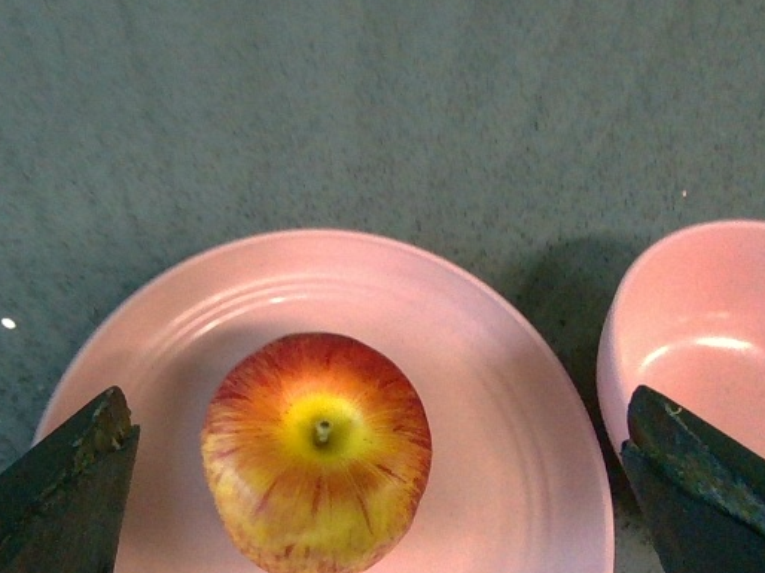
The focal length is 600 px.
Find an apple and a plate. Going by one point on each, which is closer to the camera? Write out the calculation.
Apple: pixel (317, 436), depth ~ 16.7 cm
Plate: pixel (509, 541), depth ~ 20.9 cm
Depths: 16.7 < 20.9
Closer to the camera: apple
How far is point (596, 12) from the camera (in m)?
0.404
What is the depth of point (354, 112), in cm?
34.2
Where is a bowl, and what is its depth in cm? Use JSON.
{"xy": [697, 329], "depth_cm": 25.8}
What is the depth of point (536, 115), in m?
0.345
